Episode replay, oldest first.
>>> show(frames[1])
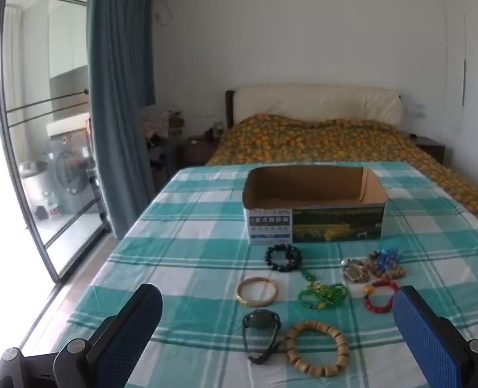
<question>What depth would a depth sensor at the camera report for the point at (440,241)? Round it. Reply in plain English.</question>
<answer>It's about 18 inches away.</answer>
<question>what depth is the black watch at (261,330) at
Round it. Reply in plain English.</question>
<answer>It's roughly 14 inches from the lens.</answer>
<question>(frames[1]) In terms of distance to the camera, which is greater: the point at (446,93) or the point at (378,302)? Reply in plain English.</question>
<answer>The point at (446,93) is more distant.</answer>
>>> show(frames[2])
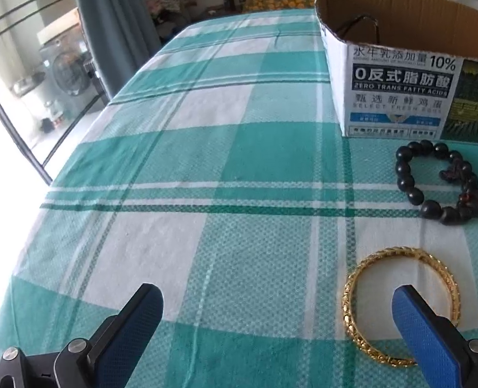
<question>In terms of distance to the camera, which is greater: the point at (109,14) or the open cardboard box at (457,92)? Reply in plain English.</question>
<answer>Looks like the point at (109,14).</answer>
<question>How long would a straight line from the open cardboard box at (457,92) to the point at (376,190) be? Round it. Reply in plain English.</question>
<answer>~4 inches</answer>
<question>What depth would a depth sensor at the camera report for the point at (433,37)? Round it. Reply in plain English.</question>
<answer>I'd say 10 inches.</answer>
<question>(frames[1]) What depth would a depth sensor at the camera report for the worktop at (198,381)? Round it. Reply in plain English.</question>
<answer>I'd estimate 11 inches.</answer>
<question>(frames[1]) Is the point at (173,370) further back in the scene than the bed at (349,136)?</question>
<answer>no</answer>
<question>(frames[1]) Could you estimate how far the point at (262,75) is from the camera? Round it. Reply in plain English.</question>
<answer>About 100 inches from the camera.</answer>
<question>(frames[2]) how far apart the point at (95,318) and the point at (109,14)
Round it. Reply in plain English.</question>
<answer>My estimate is 66 inches.</answer>
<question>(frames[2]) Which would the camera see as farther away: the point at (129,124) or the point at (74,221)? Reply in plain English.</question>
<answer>The point at (129,124) is the more distant one.</answer>
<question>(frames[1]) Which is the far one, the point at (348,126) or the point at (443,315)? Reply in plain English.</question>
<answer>The point at (348,126) is farther.</answer>
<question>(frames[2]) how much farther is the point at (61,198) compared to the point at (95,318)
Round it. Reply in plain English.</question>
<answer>4 inches more distance.</answer>
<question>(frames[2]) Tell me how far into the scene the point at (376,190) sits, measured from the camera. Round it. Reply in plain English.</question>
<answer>Its depth is about 7 inches.</answer>
